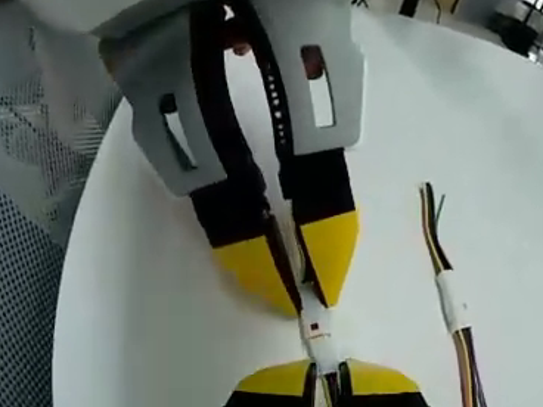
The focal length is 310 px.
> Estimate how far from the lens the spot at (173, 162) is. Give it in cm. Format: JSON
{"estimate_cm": 11}
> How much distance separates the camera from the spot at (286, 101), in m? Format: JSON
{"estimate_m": 0.09}
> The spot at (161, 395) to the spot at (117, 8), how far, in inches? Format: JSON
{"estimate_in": 5}
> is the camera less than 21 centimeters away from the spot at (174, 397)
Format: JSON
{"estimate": true}
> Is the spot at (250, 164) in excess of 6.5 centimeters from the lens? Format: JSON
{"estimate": true}
